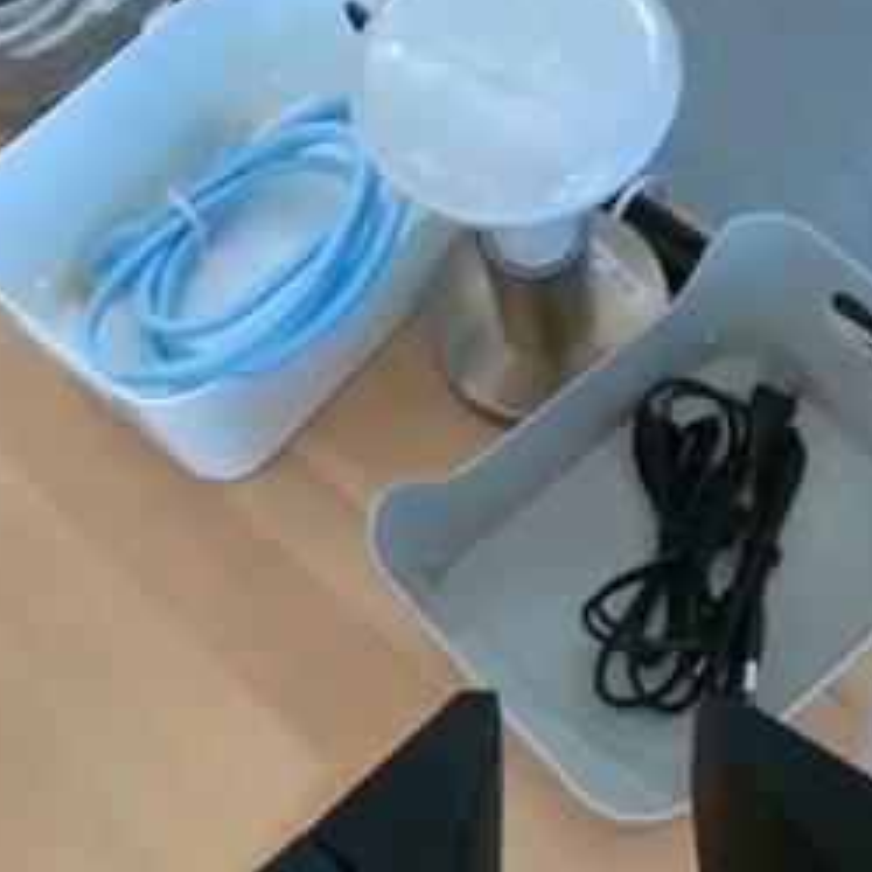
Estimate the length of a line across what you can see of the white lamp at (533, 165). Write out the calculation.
Real size: about 7.5 cm
Opposite edges: (421, 205), (675, 115)
Apparent size = sqrt((675 - 421)^2 + (205 - 115)^2) = 269 px
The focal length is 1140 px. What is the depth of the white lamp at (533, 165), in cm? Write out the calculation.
Depth = focal length * real size / apparent size = 1140 * 7.5 / 269 = 31.8 cm
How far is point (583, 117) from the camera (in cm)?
31.6
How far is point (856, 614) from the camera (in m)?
0.425
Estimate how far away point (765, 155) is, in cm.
156.3
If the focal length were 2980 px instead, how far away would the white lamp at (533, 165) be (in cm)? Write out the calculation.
Depth = focal length * real size / apparent size = 2980 * 7.5 / 269 = 83.1 cm
